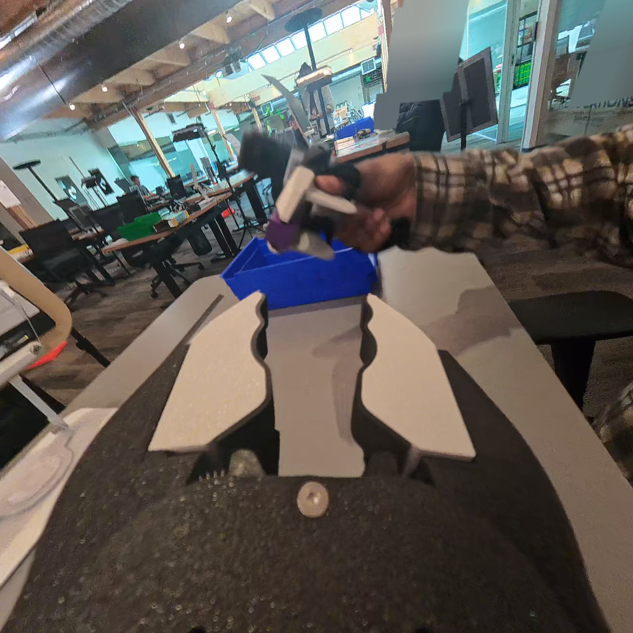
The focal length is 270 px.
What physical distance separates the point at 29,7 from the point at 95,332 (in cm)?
393.0

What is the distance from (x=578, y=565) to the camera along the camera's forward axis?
4.5 centimetres

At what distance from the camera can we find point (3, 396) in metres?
0.91

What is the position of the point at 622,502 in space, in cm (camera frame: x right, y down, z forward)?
(22.1, 13.5, 19.2)

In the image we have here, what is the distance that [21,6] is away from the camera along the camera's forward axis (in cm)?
306.2

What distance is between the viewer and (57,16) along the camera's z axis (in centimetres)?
295.1

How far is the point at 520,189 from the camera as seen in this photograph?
29.4 centimetres

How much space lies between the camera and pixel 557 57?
9.359 ft

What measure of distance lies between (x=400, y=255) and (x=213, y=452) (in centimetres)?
59.8

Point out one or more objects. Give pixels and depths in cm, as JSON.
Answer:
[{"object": "open blue plastic box", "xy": [301, 281], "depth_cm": 49.7}, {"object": "grey table", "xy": [445, 308], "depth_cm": 41.2}]

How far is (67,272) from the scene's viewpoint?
11.033 ft

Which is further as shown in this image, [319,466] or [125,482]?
[319,466]

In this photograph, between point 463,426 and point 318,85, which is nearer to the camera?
point 463,426

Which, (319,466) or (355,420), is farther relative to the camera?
(319,466)

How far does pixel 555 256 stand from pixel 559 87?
273.2 cm

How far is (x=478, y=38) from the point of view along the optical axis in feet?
12.86

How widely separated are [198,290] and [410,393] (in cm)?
79.4

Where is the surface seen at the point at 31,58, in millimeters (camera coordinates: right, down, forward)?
(-3526, -3196, 3286)
